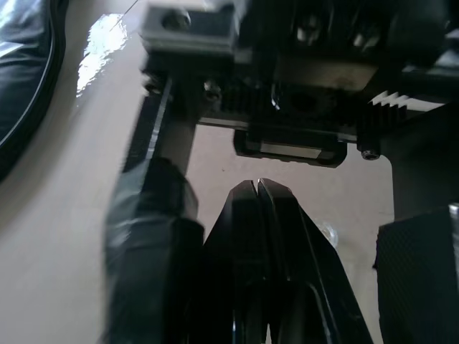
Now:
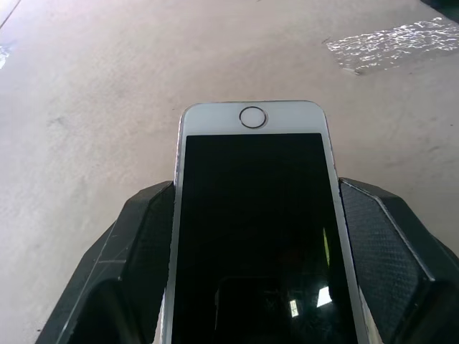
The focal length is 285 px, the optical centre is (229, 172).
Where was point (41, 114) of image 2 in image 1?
hidden
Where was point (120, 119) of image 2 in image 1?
hidden
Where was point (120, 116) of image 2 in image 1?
hidden
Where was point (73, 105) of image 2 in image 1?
hidden
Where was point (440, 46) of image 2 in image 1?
out of view
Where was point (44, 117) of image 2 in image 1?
hidden
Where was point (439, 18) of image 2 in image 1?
out of view
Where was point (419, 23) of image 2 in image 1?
out of view
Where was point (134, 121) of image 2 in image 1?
hidden
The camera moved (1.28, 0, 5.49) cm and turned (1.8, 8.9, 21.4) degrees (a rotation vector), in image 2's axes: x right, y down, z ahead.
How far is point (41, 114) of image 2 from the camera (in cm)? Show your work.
Match in image 1: hidden, so can't triangulate
Depth ~ 19.7 cm
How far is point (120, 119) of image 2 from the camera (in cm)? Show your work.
Match in image 1: hidden, so can't triangulate
Depth ~ 18.2 cm
